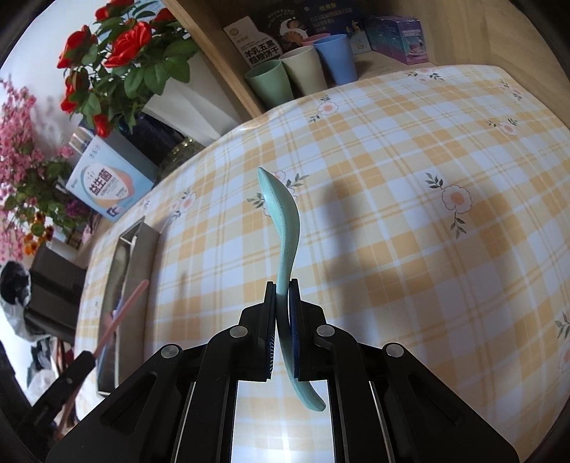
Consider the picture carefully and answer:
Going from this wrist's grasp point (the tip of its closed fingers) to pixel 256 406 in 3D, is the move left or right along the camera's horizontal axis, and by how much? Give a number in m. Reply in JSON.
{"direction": "left", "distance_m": 0.021}

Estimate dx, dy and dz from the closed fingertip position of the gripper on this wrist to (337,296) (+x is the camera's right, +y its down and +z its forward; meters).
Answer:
(0.041, 0.008, 0.028)

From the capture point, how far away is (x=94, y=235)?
727mm

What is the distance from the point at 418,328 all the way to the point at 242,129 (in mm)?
373

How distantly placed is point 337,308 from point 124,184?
2.086ft

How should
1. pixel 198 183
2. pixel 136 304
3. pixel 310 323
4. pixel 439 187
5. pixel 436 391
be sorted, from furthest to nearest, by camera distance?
pixel 198 183, pixel 136 304, pixel 439 187, pixel 310 323, pixel 436 391

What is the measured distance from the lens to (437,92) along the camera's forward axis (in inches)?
8.28

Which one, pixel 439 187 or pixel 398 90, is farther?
pixel 398 90

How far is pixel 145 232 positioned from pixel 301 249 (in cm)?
24.9

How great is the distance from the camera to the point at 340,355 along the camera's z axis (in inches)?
2.40

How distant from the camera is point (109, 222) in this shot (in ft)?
2.153

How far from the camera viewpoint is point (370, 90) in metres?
0.270

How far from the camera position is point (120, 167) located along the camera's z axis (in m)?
0.453

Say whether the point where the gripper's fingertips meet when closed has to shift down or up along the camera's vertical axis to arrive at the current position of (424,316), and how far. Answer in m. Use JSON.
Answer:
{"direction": "down", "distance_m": 0.018}

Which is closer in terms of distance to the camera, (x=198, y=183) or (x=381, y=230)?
(x=381, y=230)

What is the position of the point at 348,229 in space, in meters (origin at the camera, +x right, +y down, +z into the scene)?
(0.057, -0.006, 0.181)

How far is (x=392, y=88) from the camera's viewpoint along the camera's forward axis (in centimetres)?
25.4

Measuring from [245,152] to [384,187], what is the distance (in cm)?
21.8

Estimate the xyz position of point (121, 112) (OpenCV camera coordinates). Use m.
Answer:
(-0.291, -0.226, 0.273)

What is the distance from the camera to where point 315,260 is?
0.181 m

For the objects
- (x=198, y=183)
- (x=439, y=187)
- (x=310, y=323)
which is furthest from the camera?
(x=198, y=183)

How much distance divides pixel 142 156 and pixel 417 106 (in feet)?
2.130

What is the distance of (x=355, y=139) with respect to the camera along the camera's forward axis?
0.231 m

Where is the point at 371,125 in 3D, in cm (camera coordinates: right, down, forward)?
(11.1, -13.8, 23.1)

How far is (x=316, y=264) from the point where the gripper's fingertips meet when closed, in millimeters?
58

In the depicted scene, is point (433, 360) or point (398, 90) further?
point (398, 90)

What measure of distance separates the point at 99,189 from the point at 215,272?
1.890 ft
